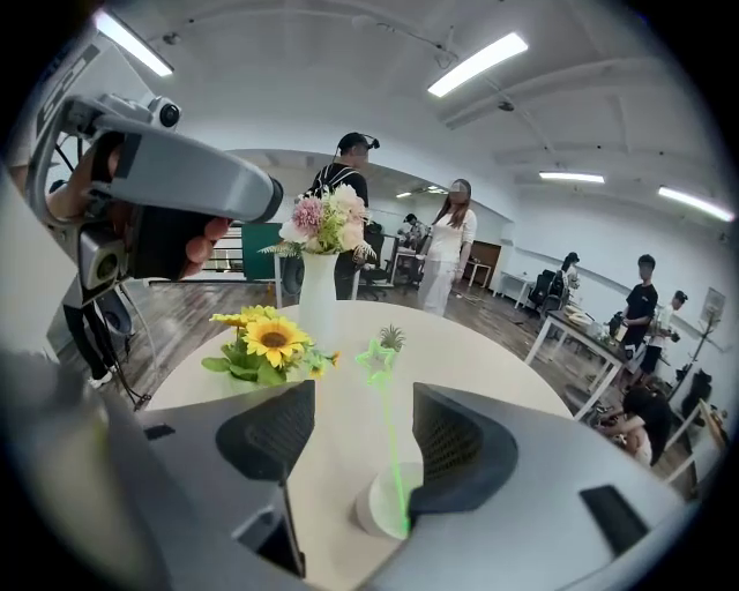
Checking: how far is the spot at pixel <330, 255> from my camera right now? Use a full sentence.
In camera coordinates, the spot at pixel <330, 255> has a depth of 34.4 centimeters.
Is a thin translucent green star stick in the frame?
Yes.
